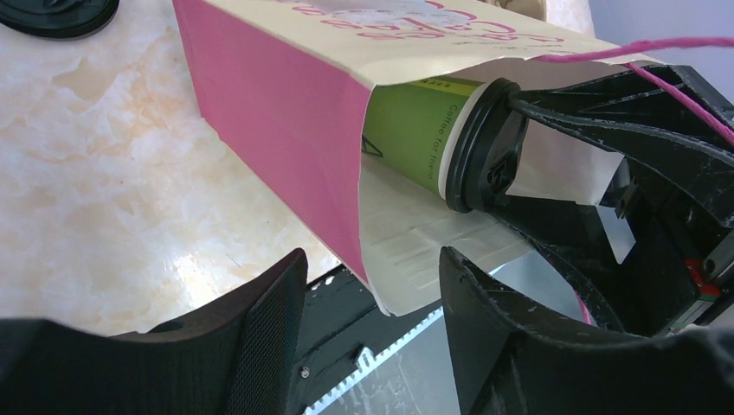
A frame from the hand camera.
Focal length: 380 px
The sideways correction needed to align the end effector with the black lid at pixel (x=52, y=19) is 22.7 centimeters to the left.
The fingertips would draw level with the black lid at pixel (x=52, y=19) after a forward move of 18.8 centimeters.
